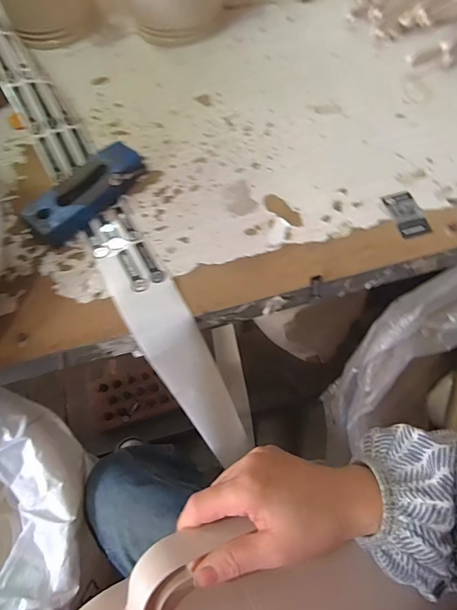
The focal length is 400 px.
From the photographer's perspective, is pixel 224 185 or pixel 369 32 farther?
pixel 369 32

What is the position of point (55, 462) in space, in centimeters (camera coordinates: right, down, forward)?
(-19.2, 17.5, 44.9)

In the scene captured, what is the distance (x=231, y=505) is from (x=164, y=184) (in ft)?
1.115

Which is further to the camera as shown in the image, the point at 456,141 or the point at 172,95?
the point at 172,95

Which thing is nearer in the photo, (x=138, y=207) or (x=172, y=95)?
(x=138, y=207)

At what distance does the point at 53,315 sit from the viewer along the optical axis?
0.385 m

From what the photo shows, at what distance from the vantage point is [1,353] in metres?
0.372

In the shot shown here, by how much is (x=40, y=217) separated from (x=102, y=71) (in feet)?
0.907

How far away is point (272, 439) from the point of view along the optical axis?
88.4 centimetres

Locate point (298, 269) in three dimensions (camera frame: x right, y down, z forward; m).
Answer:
(0.069, -0.035, 0.401)

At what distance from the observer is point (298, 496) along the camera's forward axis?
0.819 ft

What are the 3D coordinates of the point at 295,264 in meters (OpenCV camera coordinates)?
(0.066, -0.040, 0.401)

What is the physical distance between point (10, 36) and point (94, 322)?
35.1 cm

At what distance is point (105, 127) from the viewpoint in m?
0.511

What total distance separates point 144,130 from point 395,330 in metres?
0.394

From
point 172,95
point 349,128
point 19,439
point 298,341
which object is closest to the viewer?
point 19,439

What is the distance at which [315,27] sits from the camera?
0.575 meters

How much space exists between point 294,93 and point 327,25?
0.485ft

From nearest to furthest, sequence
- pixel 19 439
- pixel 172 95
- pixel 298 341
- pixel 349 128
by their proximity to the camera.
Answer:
pixel 19 439, pixel 349 128, pixel 172 95, pixel 298 341

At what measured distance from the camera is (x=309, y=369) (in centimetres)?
91.6

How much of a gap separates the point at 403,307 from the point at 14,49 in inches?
21.29

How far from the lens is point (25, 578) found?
45.0 cm

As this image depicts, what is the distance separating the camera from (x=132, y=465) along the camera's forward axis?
467mm
